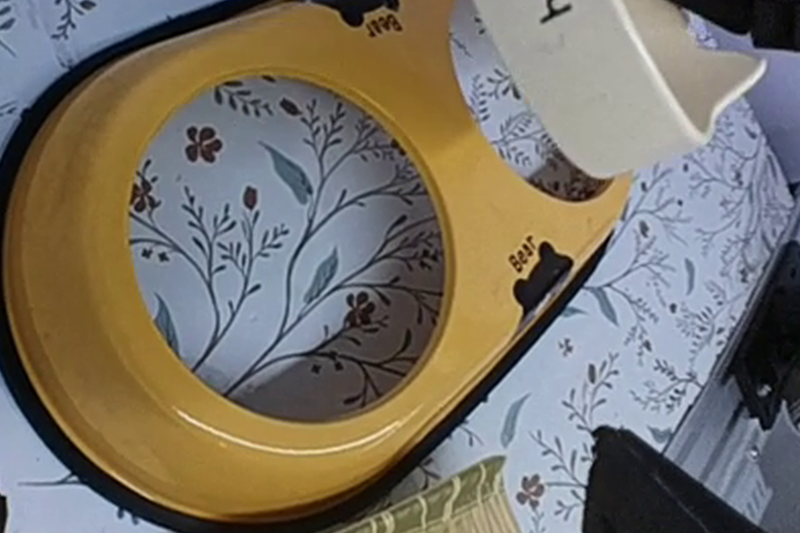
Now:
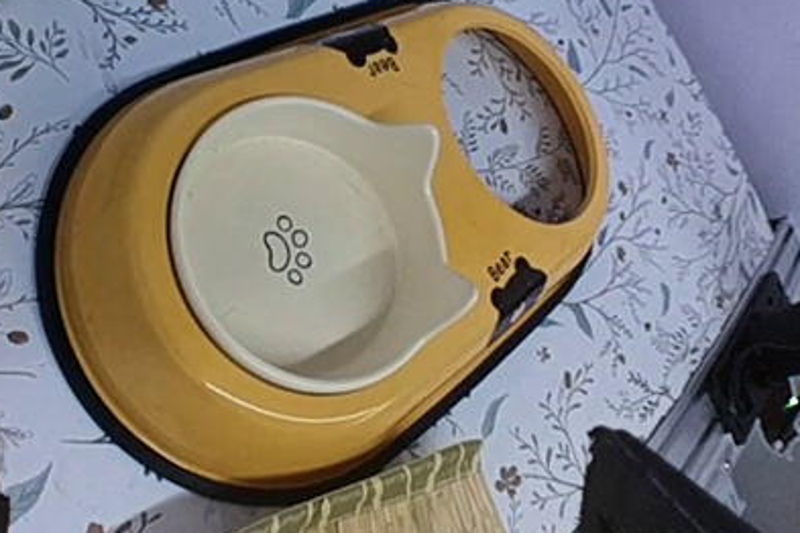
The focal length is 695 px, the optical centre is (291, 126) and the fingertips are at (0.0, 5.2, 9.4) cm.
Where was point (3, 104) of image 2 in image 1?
out of view
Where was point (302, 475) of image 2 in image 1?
[304, 505]
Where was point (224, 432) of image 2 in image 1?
[209, 466]
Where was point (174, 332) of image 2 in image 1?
[141, 356]
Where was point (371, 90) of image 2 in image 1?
[370, 53]
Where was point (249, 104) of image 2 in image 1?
[226, 73]
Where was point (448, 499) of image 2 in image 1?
[468, 526]
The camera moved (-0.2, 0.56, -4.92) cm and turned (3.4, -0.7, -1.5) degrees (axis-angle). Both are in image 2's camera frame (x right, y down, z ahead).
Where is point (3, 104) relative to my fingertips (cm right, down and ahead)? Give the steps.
In image 1: out of view, so can't triangulate
Depth ≈ 28.9 cm
Right of the camera ≈ -12.7 cm
Down from the camera ≈ -1.0 cm
From the fingertips = (right, down, depth) - fingertips = (-12.7, -1.0, 28.9) - (0.0, 5.2, 9.4) = (-12.7, -6.2, 19.5) cm
Between the fingers? no
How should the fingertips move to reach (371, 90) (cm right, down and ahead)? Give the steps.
In image 1: (370, 53)
Lens distortion: small
Without the rotation = (370, 53) rotated by (-3.4, 0.7, 1.5) degrees = (380, 97)
Disparity in x = 380 - 371 = 9 px, too small to triangulate
Depth ≈ 33.4 cm
Right of the camera = (x - centre x) * depth / focal length = (371 - 291) * 33.4 / 695 = 3.8 cm
Down from the camera = (y - centre y) * depth / focal length = (90 - 126) * 33.4 / 695 = -1.7 cm
From the fingertips = (right, down, depth) - fingertips = (3.8, -1.7, 33.4) - (0.0, 5.2, 9.4) = (3.8, -6.9, 24.0) cm
Between the fingers? no
